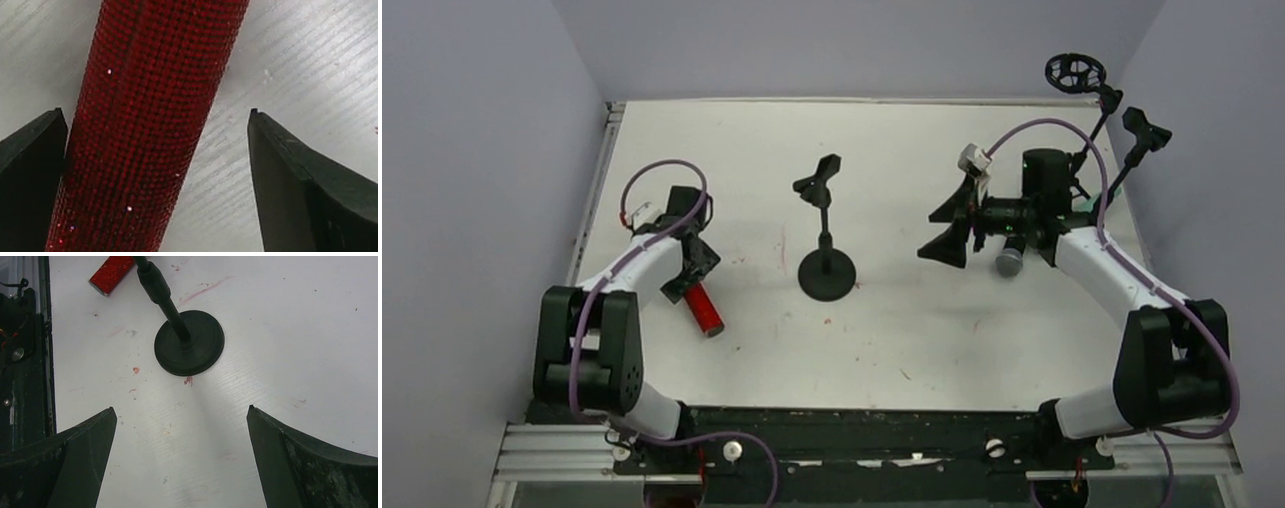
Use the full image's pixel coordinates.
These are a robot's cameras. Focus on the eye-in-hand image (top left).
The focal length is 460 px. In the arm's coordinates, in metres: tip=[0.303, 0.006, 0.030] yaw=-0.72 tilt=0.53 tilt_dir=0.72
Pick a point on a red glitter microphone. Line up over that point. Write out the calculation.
Red glitter microphone: pixel (173, 47)
Spot straight below the gripper: (156, 122)
Offset right in the picture ~ 0.004 m
Offset up in the picture ~ 0.034 m
Picture right, in the arm's axes = (cos(yaw), sin(yaw)) = (cos(-0.72), sin(-0.72)) = (0.752, -0.659)
Picture up, in the arm's axes = (-sin(yaw), cos(yaw)) = (0.659, 0.752)
Move = offset right * picture right + offset up * picture up = 0.004 * (0.752, -0.659) + 0.034 * (0.659, 0.752) = (0.025, 0.023) m
New position = tip + move = (0.303, 0.006) + (0.025, 0.023) = (0.328, 0.029) m
Distance to move = sqrt(0.025**2 + 0.023**2) = 0.034 m
Lined up before the move (within 0.02 m)? 0.034 >= 0.02, so no
